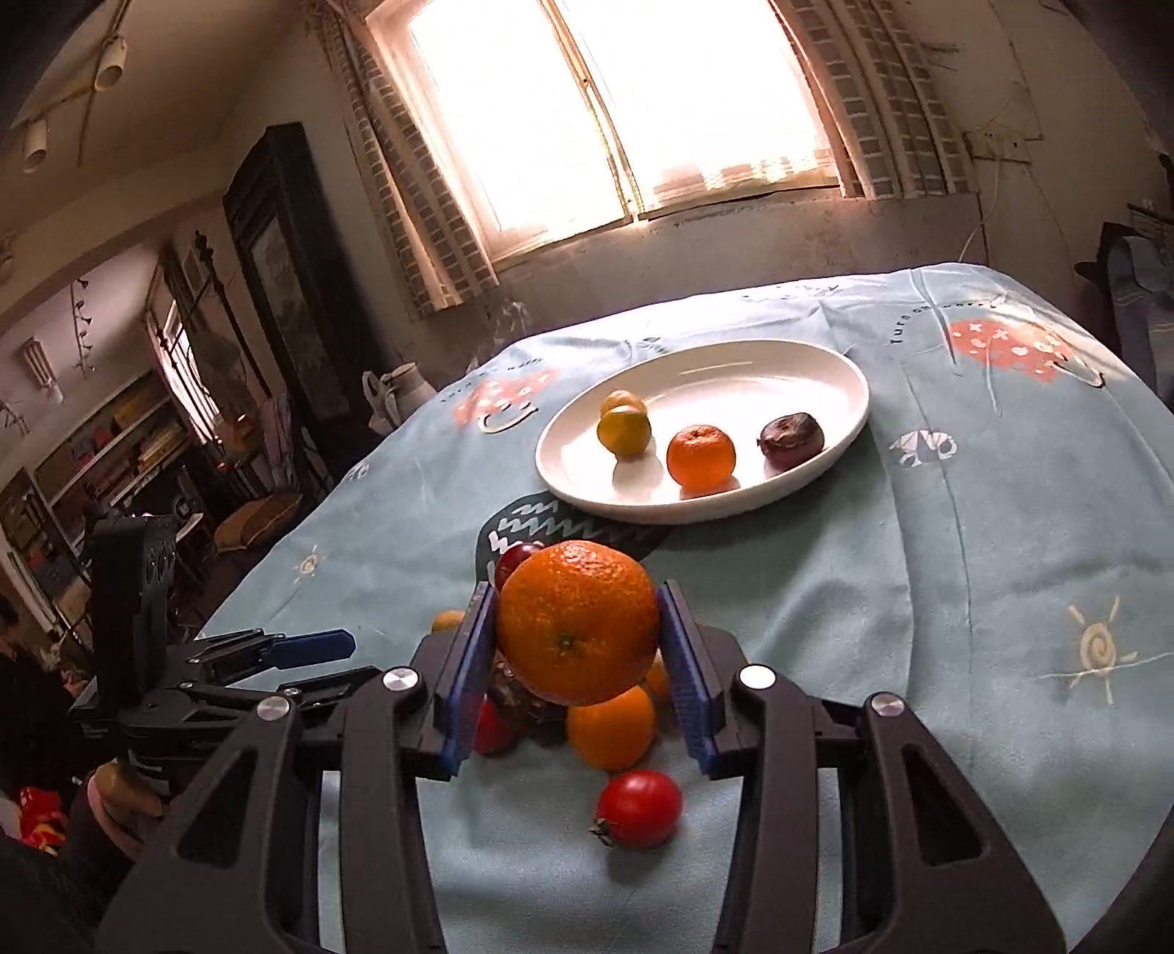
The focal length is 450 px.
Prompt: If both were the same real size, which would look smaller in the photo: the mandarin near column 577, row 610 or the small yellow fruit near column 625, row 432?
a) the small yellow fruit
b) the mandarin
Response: a) the small yellow fruit

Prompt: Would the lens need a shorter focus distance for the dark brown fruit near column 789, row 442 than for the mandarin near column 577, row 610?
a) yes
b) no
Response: b) no

